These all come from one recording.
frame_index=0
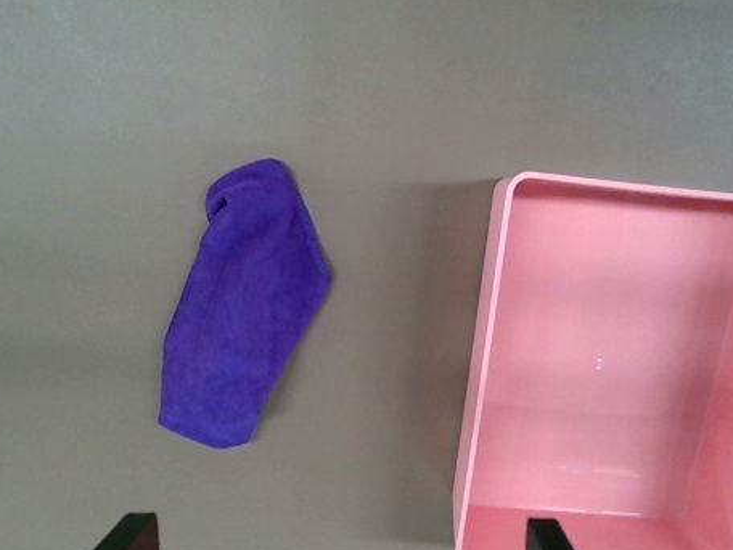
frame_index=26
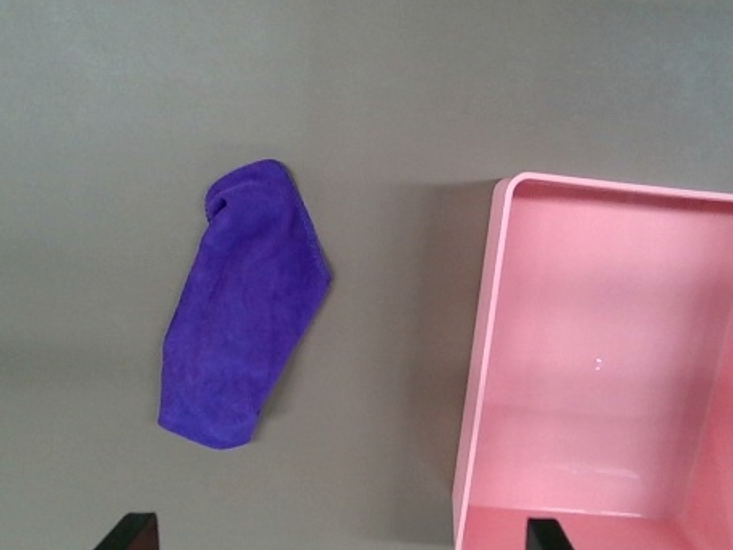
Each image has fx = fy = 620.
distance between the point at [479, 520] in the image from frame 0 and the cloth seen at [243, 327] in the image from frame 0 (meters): 0.271
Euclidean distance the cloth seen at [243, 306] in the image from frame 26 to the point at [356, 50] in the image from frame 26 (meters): 0.221
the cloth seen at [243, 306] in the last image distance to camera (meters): 0.515
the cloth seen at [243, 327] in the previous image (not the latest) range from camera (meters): 0.516
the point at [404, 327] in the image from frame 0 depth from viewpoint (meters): 0.535
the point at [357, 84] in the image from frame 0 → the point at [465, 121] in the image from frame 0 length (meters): 0.090
